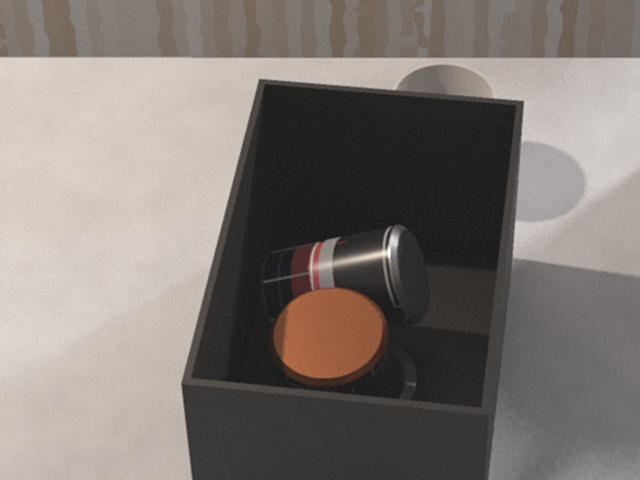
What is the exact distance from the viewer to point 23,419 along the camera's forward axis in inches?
57.28

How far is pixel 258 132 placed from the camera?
144.7cm

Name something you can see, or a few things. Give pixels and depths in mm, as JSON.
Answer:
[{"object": "can", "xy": [354, 268], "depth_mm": 1407}]

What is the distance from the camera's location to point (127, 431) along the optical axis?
4.741 ft

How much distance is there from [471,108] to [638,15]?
0.68 m

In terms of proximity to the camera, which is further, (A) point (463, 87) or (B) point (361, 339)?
(A) point (463, 87)

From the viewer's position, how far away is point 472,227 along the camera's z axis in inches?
60.39

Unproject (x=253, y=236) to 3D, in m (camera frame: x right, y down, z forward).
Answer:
(-0.051, -0.003, 1.470)

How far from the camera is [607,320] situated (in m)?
1.51

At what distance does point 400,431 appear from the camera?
4.127ft

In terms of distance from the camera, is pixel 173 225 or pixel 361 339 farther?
pixel 173 225

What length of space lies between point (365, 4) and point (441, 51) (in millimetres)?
106

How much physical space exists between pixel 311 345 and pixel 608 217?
34.7cm

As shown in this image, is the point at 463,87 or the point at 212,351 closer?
the point at 212,351

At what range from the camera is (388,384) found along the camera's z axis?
1.47 m

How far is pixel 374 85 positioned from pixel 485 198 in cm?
23.8

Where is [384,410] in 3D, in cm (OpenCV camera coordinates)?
(4.1, 11.0, 124.5)

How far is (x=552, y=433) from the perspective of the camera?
1.44m
